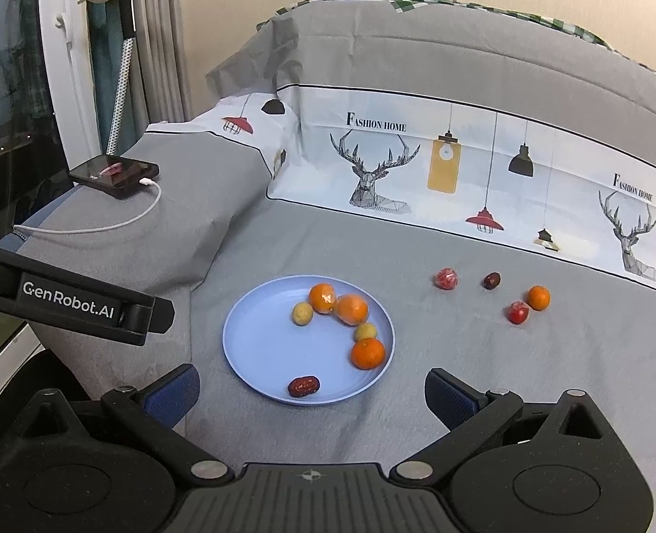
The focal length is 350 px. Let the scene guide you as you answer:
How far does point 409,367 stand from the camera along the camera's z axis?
386 mm

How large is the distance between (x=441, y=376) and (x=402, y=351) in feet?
0.976

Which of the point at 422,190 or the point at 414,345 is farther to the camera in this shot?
the point at 422,190

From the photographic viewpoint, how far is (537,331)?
0.425m

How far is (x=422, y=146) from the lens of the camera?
2.267 ft

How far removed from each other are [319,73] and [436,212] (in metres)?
0.391

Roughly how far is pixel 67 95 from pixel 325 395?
1.189 metres

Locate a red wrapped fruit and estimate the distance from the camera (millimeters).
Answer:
[446,279], 492 millimeters

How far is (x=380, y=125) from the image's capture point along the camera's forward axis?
0.700 metres

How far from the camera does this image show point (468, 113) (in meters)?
0.636

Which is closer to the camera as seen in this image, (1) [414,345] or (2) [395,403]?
(2) [395,403]

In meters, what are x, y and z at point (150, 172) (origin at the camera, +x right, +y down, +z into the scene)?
(-0.237, -0.131, 0.414)

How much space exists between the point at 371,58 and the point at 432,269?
0.466 meters

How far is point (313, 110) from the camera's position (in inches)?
28.33

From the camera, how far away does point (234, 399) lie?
34.5cm

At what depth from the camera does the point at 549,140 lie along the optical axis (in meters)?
0.594

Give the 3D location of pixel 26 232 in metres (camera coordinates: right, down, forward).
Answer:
(-0.361, -0.048, 0.302)

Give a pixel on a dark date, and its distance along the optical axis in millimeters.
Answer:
(491, 280), 492 millimeters

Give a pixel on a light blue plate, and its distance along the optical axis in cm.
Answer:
[260, 348], 39.8 cm

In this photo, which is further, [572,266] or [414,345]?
[572,266]

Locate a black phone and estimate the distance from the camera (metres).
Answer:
[117,176], 0.403 metres

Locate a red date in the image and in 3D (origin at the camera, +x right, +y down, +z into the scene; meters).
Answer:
(303, 386), at (-0.025, 0.122, 0.341)
